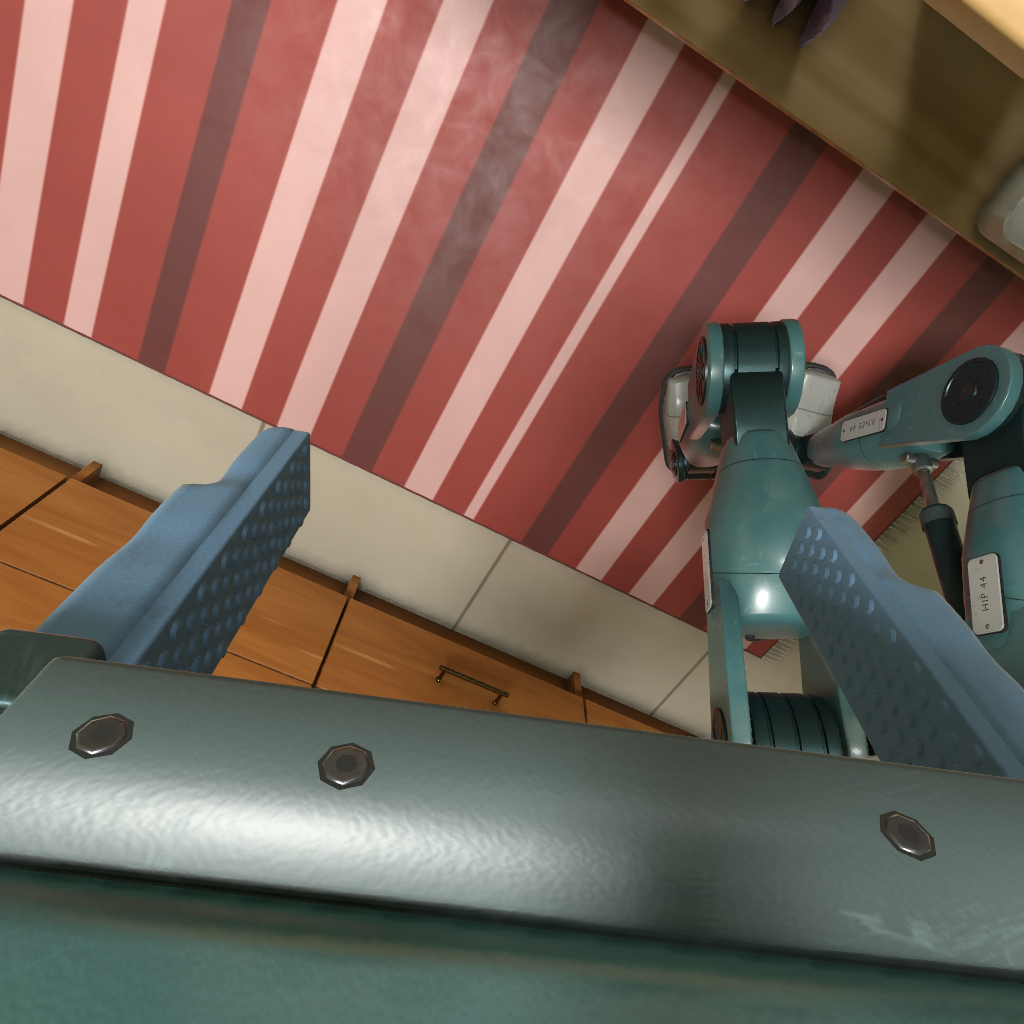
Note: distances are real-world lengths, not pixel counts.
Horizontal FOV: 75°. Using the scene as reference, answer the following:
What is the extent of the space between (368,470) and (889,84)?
970 millimetres

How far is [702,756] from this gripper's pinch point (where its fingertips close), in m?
0.092

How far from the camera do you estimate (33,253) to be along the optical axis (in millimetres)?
1098

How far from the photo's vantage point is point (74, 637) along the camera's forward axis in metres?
0.078

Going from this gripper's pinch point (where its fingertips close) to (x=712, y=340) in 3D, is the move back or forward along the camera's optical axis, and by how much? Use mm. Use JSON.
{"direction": "forward", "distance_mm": 534}

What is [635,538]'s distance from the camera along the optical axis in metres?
1.334

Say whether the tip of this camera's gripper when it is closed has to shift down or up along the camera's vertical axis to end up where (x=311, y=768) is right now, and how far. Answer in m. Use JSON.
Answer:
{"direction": "down", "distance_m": 0.023}

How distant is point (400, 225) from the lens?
1061 mm

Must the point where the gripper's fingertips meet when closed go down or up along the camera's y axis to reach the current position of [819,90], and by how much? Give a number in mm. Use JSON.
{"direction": "up", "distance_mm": 500}

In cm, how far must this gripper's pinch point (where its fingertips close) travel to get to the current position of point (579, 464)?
111.5

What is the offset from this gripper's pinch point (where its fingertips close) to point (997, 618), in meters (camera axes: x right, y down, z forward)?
(0.442, 0.100, 0.468)

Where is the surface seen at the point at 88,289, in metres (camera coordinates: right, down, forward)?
(-0.714, -0.375, 1.124)

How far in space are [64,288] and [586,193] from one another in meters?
0.882

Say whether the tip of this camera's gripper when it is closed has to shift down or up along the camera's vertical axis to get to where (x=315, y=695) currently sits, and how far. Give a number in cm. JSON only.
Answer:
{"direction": "down", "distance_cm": 1.9}

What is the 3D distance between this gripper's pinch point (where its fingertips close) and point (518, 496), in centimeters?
114.3

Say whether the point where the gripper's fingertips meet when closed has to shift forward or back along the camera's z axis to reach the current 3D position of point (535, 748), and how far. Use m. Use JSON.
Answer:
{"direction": "back", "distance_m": 0.090}

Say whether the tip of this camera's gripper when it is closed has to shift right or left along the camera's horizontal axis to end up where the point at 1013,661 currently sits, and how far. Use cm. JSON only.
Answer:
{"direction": "right", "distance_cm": 44.2}

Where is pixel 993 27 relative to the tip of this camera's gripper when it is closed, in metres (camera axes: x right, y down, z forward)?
(0.193, -0.203, 0.129)

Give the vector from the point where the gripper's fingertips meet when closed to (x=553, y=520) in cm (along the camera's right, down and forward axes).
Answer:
(7.2, 1.8, 116.7)

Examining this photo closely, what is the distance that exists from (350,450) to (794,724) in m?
0.937
